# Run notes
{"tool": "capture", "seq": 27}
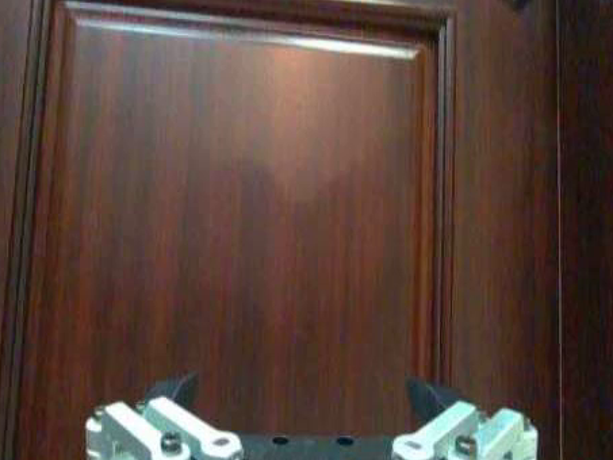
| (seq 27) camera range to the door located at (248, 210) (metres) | 0.45 |
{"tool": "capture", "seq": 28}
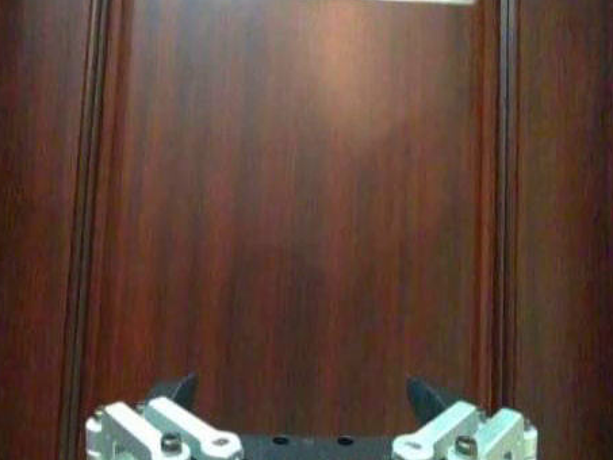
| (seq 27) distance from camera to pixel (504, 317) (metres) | 0.47 |
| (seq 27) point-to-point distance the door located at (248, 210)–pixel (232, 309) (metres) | 0.08 |
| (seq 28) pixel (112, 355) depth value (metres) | 0.43 |
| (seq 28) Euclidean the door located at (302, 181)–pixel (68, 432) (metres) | 0.30 |
